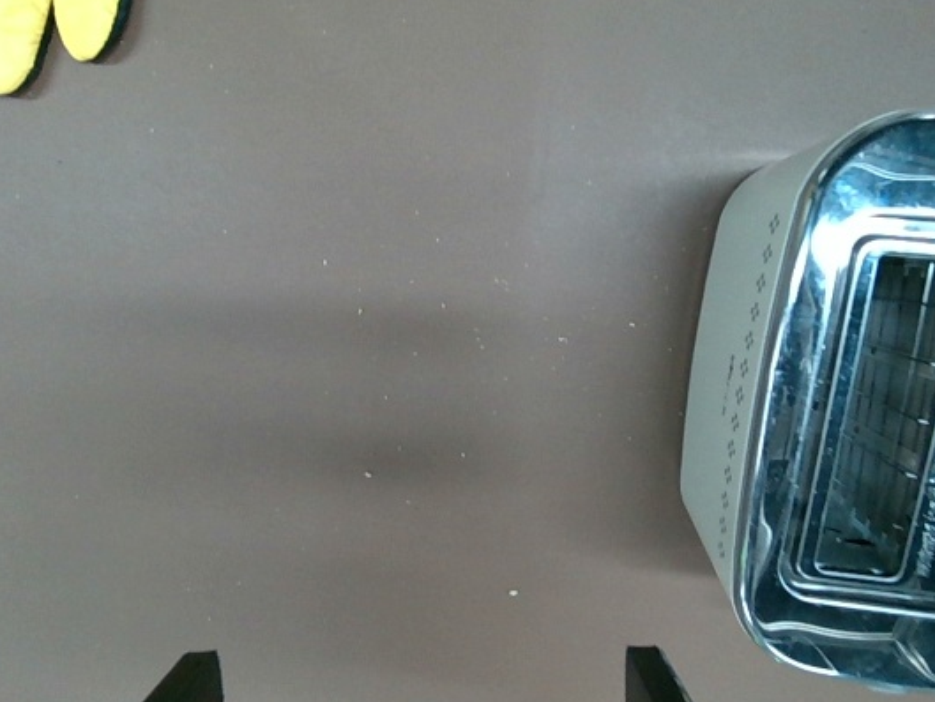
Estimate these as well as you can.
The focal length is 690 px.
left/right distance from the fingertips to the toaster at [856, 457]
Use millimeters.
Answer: 218 mm to the right
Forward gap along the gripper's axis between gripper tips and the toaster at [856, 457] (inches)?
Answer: around 7.8 in
